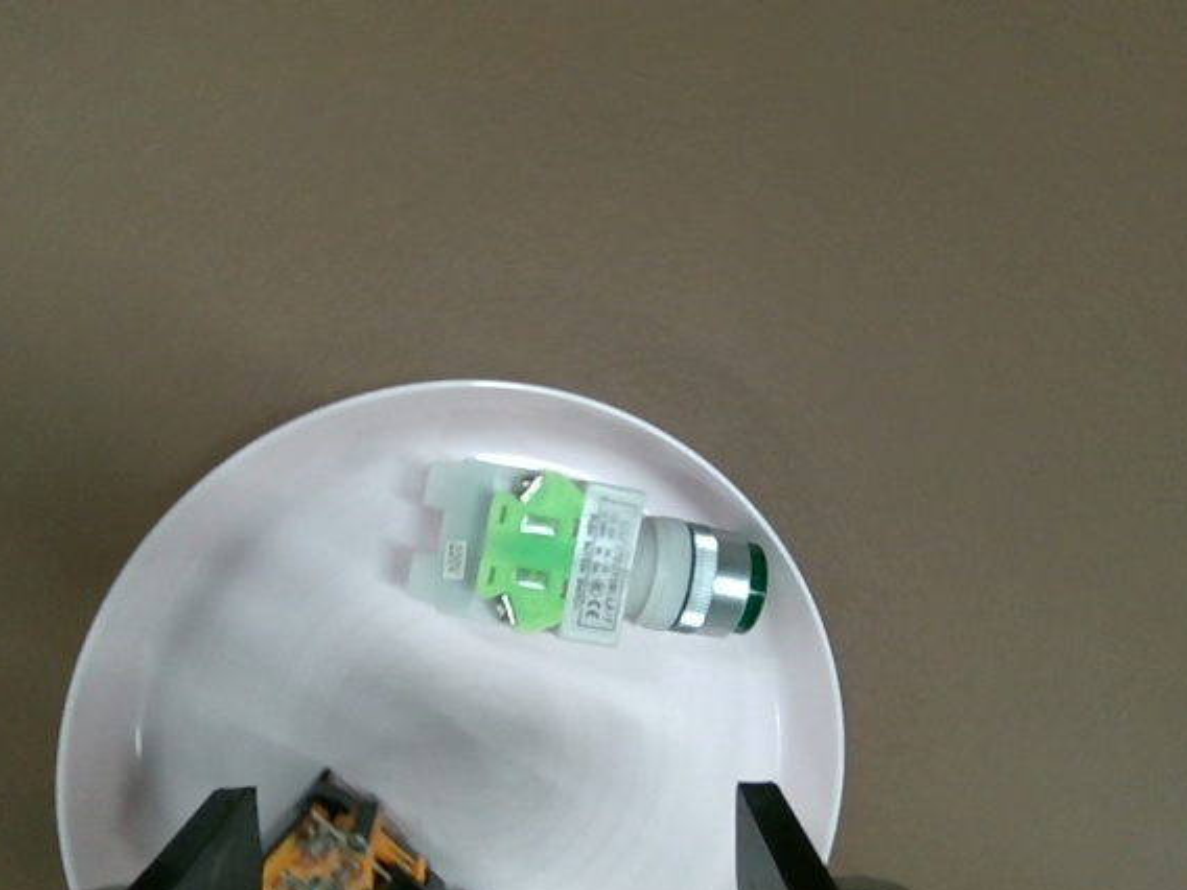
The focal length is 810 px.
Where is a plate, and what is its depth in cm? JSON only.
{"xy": [260, 652], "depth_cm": 19.6}
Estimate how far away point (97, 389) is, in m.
0.19
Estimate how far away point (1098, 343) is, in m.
0.23
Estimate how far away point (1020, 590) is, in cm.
23.1
